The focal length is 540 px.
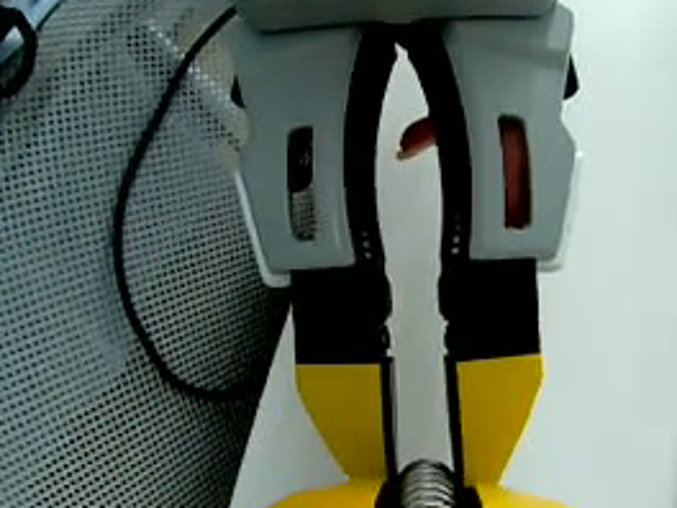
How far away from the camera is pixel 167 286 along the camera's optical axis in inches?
10.24

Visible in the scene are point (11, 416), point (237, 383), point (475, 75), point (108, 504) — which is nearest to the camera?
point (475, 75)

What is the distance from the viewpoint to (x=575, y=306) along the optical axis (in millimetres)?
235

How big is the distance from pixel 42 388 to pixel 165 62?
166 millimetres

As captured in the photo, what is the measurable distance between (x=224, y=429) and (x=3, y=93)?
0.195 m

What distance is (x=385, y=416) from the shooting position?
4.92 inches

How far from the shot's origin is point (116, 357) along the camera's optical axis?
0.237 meters

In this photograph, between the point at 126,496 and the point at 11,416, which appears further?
the point at 126,496

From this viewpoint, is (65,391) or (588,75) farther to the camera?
(588,75)

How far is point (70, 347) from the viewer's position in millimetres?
222

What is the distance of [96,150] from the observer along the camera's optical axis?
9.24 inches

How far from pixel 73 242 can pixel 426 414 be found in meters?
0.174

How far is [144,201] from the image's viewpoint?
0.836 feet

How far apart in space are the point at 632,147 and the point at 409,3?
0.219m

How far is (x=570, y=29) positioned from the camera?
4.42 inches

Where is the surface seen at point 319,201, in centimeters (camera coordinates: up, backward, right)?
(1.2, -12.6, -0.5)

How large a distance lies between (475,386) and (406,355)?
12.3cm

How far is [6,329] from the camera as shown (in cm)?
20.3

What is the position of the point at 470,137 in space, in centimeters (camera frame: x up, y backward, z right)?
(2.7, -11.9, 3.0)

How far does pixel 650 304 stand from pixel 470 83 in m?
0.171

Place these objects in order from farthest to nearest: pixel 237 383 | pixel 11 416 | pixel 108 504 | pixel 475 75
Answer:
1. pixel 237 383
2. pixel 108 504
3. pixel 11 416
4. pixel 475 75

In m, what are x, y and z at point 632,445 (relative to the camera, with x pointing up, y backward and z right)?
(-0.085, -0.199, 0.123)

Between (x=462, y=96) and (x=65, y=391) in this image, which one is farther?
(x=65, y=391)
